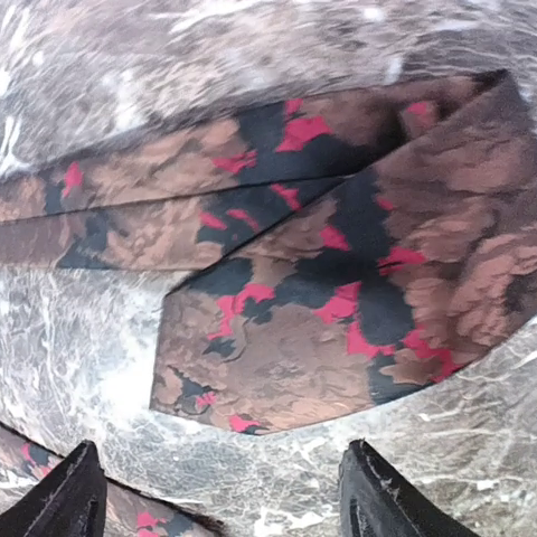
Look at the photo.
Camera-to-fabric near 369,235 range? 4.6 inches
Given the wrist camera frame, should the end effector be moved up or down to point directly at the fabric near 369,235? up
Give me the side offset to the fabric near 369,235, measured from the fingertips. right 1.9 inches
